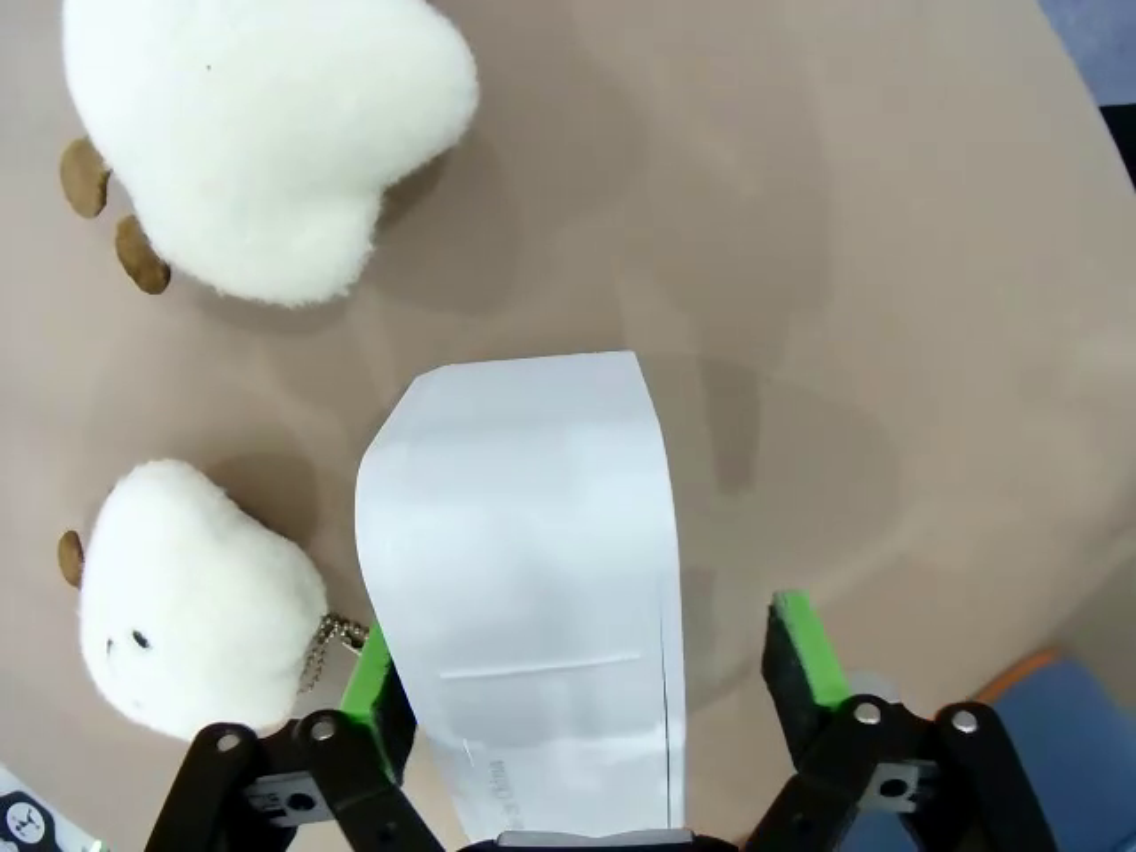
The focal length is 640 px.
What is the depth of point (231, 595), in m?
0.131
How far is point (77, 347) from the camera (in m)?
0.145
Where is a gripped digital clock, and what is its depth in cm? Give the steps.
Pixel: (526, 606)
Opposite edges: (374, 612), (680, 587)
Span in the image = √((680 - 374)² + (612 - 587)²) = 307 px
Actual span ≈ 4.6 cm
Distance = focal length · actual span / span in the image = 640 · 4.6 / 307 = 9.6 cm
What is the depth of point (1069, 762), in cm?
14.4
